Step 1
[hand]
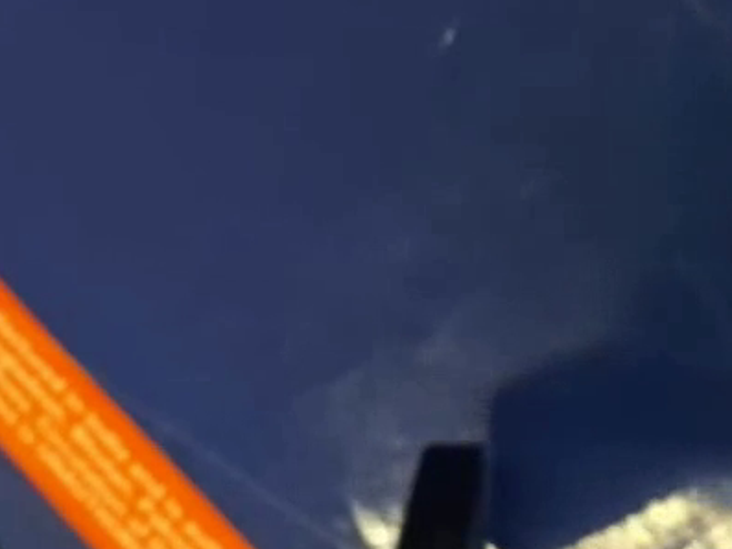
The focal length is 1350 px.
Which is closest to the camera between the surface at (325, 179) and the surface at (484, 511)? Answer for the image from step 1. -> the surface at (484, 511)
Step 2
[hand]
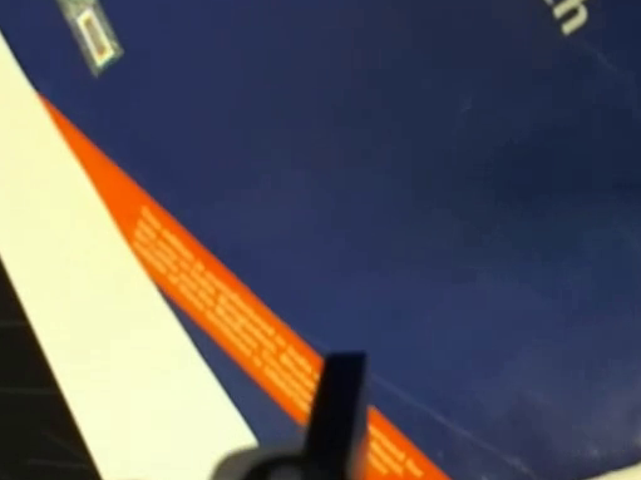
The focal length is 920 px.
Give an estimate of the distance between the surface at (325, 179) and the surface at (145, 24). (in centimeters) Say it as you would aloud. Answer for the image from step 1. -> three centimetres
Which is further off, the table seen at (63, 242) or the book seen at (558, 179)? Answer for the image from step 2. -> the table
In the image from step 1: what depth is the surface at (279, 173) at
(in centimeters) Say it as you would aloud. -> seventeen centimetres
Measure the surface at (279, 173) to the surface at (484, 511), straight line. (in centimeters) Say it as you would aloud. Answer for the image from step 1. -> five centimetres
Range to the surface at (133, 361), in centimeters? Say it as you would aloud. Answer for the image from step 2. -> thirty-four centimetres
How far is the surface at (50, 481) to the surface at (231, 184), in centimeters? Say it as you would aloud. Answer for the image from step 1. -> six centimetres
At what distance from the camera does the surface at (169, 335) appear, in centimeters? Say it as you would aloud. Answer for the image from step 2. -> thirty-two centimetres
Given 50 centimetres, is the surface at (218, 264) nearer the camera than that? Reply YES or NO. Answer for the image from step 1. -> YES
